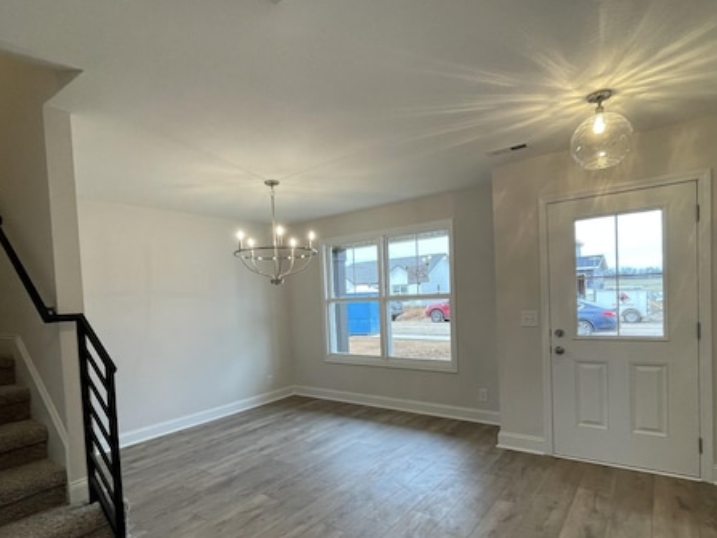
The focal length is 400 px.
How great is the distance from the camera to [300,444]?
3.65m

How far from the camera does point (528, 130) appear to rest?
2.88 meters

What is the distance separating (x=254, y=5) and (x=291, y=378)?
483 cm

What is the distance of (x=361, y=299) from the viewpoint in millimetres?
5195

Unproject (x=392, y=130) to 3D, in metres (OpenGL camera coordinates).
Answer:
(0.21, 0.87, -2.76)

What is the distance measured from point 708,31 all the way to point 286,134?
6.87 feet

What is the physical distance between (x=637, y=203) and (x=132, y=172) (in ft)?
12.4

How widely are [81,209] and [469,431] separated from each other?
13.9 ft

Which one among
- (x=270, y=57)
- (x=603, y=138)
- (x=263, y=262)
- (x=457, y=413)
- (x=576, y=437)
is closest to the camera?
(x=270, y=57)

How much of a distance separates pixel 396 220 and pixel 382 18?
3220 mm

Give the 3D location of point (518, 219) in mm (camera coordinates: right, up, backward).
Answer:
(1315, 378, -3474)

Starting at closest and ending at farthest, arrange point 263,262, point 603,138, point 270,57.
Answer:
point 270,57, point 603,138, point 263,262

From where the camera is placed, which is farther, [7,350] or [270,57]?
[7,350]

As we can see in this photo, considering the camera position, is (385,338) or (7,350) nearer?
(7,350)

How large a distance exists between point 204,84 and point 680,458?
3.82 meters

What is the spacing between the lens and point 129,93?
2.12m

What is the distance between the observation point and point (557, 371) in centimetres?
325

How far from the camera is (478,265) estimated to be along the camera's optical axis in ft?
14.2

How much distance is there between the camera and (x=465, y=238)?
173 inches

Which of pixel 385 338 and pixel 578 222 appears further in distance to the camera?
pixel 385 338

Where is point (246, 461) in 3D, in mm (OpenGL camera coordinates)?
(-970, -1667, -3256)

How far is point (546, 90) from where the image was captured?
7.67 ft

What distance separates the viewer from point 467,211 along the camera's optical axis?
4.40 metres
